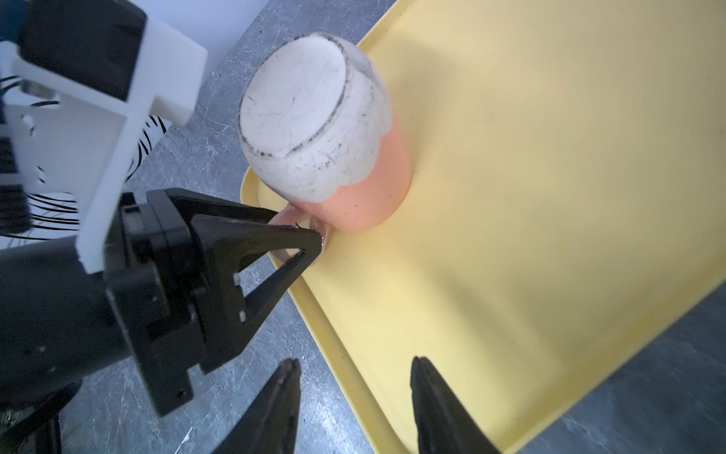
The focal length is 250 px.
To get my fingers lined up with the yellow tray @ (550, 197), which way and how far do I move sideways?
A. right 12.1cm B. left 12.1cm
A. right 12.1cm

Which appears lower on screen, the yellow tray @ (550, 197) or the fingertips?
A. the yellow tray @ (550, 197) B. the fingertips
B. the fingertips

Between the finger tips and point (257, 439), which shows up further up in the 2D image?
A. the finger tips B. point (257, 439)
A. the finger tips

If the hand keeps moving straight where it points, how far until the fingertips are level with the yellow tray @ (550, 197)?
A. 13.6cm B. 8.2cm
B. 8.2cm

